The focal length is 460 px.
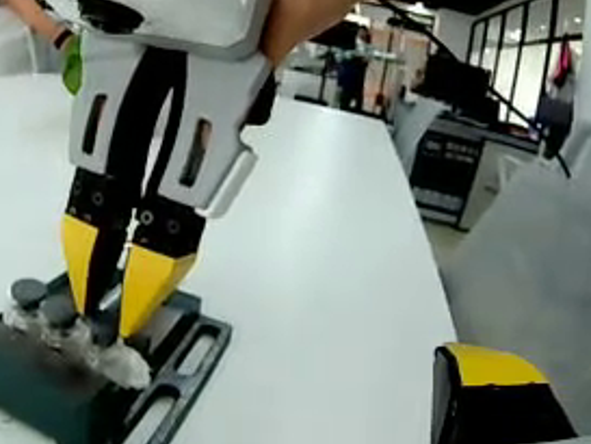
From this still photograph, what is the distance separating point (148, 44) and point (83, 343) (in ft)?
0.470

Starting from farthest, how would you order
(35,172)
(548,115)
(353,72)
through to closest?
(353,72), (548,115), (35,172)

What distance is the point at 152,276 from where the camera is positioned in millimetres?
179

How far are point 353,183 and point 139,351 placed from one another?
65.6 cm

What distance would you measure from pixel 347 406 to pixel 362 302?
15.0cm

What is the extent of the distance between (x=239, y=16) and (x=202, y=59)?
3.2 cm

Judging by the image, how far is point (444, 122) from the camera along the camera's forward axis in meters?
3.076

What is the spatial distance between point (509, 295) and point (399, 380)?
0.155 metres

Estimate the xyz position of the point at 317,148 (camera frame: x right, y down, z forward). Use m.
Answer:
(0.054, -0.174, 1.093)

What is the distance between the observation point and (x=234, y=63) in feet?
0.534

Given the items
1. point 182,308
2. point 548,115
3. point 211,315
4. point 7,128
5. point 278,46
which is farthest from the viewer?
point 548,115

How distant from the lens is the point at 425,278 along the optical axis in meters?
0.506

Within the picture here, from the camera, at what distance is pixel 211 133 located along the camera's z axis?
0.168 meters

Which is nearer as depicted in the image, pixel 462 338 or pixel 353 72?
pixel 462 338

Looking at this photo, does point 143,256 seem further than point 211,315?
No

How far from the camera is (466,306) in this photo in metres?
0.447

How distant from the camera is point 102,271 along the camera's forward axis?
0.193 meters

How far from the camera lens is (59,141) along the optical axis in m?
0.668

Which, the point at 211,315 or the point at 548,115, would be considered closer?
the point at 211,315

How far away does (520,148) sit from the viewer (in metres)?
2.968

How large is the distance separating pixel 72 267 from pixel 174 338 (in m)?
0.108

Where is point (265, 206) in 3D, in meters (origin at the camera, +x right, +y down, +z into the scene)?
(-0.040, -0.020, 0.609)

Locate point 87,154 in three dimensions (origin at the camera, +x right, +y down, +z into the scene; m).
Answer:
(-0.088, -0.028, 0.179)
